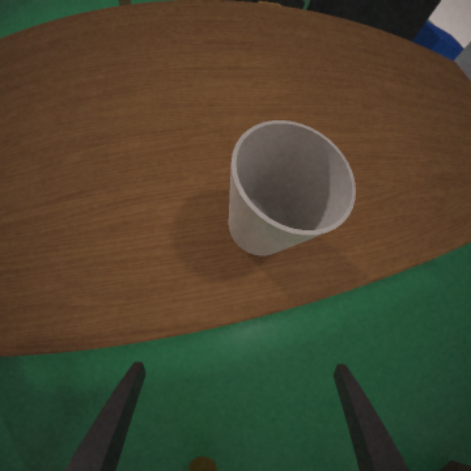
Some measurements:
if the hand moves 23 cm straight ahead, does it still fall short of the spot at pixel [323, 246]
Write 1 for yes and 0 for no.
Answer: 0
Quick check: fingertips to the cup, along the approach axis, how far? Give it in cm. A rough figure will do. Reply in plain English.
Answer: Something like 17 cm.
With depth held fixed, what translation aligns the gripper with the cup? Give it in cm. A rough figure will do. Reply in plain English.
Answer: Shift it 4 cm to the right and 4 cm up.
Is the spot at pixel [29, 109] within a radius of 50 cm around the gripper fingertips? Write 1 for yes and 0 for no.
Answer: 1
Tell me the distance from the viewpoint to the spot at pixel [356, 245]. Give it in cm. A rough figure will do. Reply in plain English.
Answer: Maybe 28 cm.
